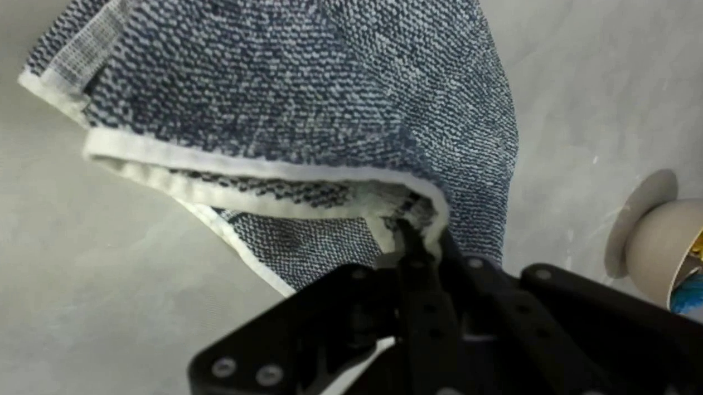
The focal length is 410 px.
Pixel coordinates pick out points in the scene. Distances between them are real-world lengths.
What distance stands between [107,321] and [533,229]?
381mm

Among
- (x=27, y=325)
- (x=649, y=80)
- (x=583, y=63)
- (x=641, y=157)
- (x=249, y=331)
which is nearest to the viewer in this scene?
(x=249, y=331)

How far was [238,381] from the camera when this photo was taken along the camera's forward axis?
0.266 feet

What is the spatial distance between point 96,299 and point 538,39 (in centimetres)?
36.0

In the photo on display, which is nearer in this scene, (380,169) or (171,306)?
(380,169)

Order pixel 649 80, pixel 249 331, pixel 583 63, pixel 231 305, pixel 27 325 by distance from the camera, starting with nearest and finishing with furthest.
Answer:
pixel 249 331
pixel 27 325
pixel 231 305
pixel 583 63
pixel 649 80

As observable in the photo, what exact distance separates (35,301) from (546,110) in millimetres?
395

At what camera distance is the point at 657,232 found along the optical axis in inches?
20.43

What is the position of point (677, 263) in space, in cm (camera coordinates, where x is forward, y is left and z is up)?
(49.0, -38.9, -7.9)

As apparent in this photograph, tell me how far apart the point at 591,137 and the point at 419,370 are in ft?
1.376

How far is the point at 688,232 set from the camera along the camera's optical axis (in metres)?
0.495

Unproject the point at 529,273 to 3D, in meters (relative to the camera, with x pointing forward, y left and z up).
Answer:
(0.121, -0.053, -0.023)

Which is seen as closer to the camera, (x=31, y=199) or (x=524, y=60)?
(x=31, y=199)

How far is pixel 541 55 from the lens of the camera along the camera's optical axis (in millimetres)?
336

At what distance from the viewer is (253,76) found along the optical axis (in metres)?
0.158

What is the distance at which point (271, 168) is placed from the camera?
0.158 metres

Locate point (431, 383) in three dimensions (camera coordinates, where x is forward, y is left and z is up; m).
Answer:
(0.072, -0.014, -0.033)

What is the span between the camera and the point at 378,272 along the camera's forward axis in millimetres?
128

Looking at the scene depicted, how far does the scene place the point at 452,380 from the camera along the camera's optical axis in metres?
0.072

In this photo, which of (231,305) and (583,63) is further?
(583,63)

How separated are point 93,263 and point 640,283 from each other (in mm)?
621

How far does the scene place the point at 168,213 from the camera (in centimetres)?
23.6

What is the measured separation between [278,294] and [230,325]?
39 millimetres
